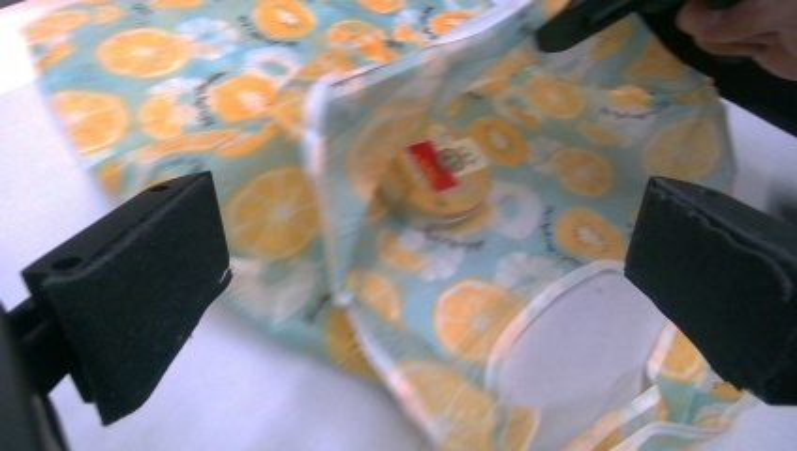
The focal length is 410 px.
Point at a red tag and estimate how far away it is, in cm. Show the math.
Position in the image: (429, 168)
Endpoints: (416, 143), (447, 189)
Apparent size = √((447 - 416)² + (189 - 143)²) = 55 px
Physical size ≈ 3.5 cm
Depth = focal length × physical size / apparent size = 410 × 3.5 / 55 = 26.1 cm
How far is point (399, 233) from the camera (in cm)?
24.4
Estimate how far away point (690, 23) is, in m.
0.194
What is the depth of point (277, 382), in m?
0.190
